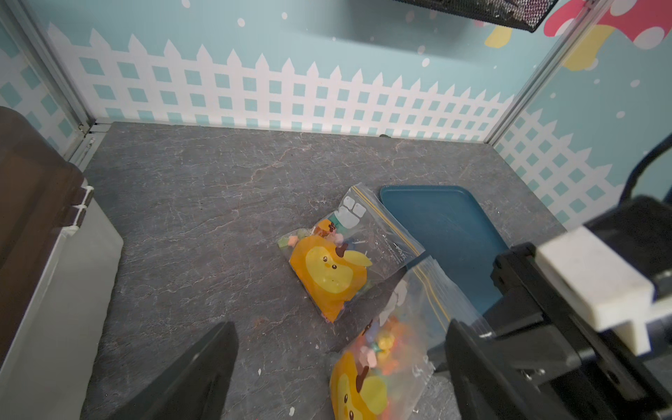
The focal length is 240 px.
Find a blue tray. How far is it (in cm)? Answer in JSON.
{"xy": [442, 215], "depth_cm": 56.2}
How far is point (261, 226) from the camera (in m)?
0.440
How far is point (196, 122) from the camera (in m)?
0.603
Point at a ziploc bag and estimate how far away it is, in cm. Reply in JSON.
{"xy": [358, 245], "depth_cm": 40.5}
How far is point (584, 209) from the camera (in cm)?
63.4
